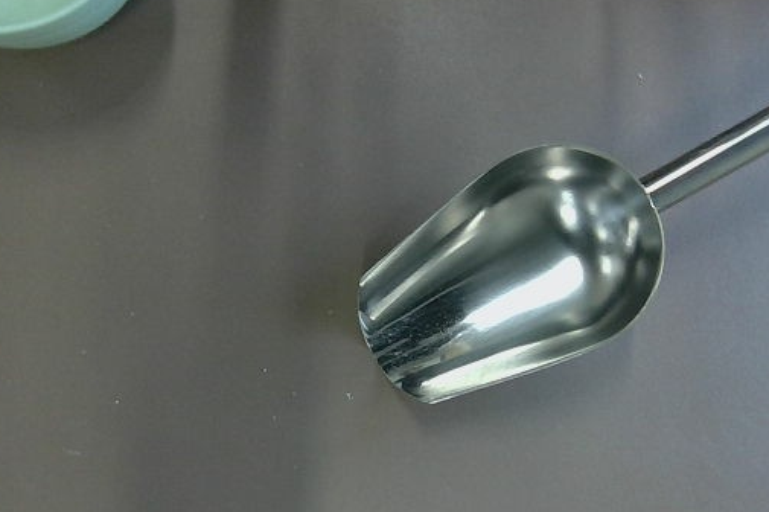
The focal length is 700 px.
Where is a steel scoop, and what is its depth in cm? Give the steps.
Location: (539, 262)
Edge pixels: (548, 146), (652, 291)
Span in the image = sqrt((652 - 548)**2 + (291 - 146)**2) = 178 px
Actual span ~ 8.2 cm
Distance from the camera = focal length * actual span / span in the image = 700 * 8.2 / 178 = 32.2 cm
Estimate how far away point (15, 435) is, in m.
0.35
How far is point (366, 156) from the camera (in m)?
0.36
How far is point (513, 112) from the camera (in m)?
0.37
